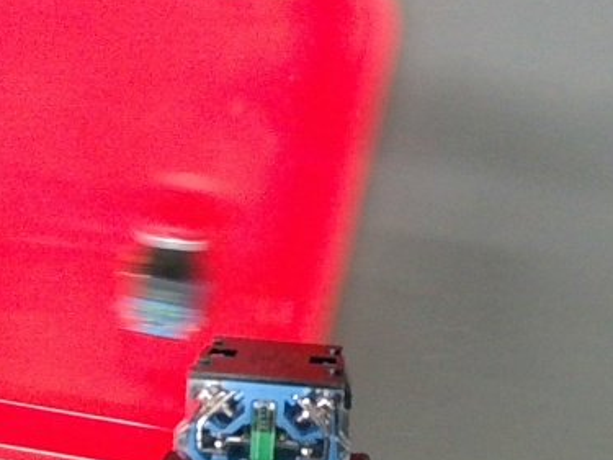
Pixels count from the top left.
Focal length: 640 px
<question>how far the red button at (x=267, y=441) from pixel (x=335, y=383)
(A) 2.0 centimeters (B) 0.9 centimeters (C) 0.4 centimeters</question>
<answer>(A)</answer>
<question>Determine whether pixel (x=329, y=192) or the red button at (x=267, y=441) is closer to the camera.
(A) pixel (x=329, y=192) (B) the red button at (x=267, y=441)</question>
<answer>(B)</answer>
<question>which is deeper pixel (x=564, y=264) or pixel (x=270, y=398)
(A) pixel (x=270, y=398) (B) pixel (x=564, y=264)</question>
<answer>(B)</answer>
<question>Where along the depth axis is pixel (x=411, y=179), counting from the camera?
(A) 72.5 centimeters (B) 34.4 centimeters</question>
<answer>(B)</answer>
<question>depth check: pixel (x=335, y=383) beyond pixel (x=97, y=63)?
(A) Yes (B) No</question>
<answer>(B)</answer>
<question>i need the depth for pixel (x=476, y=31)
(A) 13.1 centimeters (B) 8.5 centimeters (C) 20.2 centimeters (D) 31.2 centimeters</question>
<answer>(D)</answer>
